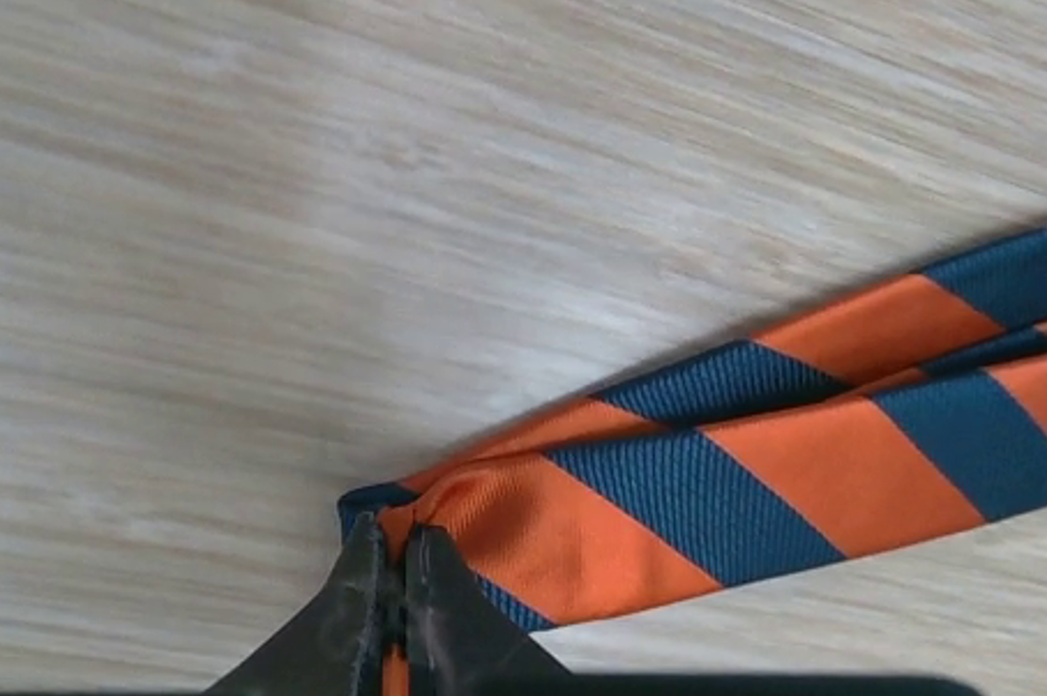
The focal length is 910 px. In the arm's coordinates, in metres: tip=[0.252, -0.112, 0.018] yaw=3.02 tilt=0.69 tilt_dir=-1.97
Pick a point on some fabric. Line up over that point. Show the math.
Fabric: at (969, 392)
Going straight down, the gripper lands at: (390, 521)
Gap right in the image ≈ 0.109 m
Gap up in the image ≈ 0.019 m
Image right, in the arm's axes = (cos(yaw), sin(yaw)) = (cos(3.02), sin(3.02)) = (-0.993, 0.121)
Image up, in the arm's axes = (-sin(yaw), cos(yaw)) = (-0.121, -0.993)
Move = gap right × image right + gap up × image up = 0.109 × (-0.993, 0.121) + 0.019 × (-0.121, -0.993) = (-0.111, -0.006) m
Target = tip + move = (0.252, -0.112) + (-0.111, -0.006) = (0.141, -0.118) m
Length of the move = √((-0.111)² + (-0.006)²) = 0.111 m
Already lined up (within 0.02 m)? 0.111 ≥ 0.02, so no
